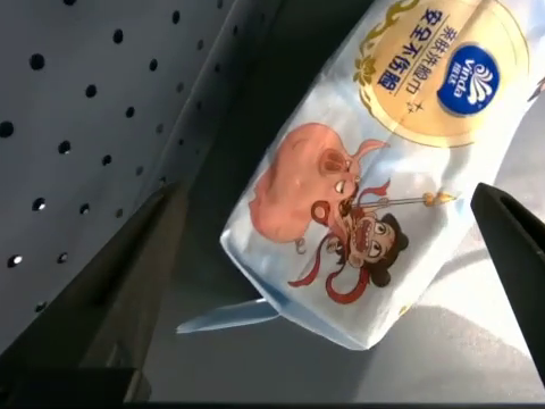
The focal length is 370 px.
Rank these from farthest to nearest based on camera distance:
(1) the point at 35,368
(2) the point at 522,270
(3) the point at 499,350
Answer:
(3) the point at 499,350 → (2) the point at 522,270 → (1) the point at 35,368

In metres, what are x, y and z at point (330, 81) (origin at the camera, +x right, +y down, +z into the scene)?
(0.024, -0.050, 0.153)

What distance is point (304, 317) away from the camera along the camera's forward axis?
5.73 inches

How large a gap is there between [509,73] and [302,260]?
10.4cm

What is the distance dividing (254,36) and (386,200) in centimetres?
18.2

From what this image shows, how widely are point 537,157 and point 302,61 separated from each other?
0.551 ft

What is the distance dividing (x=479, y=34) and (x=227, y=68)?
0.166 m

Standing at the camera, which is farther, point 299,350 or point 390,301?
point 299,350

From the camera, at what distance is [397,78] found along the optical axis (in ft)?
0.464

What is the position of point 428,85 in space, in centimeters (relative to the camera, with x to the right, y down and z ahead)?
(5.9, -4.5, 13.7)

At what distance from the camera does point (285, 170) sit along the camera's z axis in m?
0.153

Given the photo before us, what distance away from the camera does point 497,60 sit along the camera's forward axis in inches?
5.19

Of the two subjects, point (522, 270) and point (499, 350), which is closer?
point (522, 270)

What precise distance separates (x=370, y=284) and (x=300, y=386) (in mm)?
144

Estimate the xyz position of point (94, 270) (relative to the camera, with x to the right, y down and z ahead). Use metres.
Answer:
(-0.041, 0.015, 0.090)

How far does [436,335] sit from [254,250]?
14.6cm

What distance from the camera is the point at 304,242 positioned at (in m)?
0.149

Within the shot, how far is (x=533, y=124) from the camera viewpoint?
0.222 metres

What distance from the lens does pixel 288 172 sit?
6.00 inches

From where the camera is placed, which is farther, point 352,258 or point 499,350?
point 499,350

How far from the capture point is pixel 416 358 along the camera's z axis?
22.9 cm

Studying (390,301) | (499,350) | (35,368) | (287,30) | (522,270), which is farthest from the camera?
(287,30)

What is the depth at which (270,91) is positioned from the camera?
10.83 inches
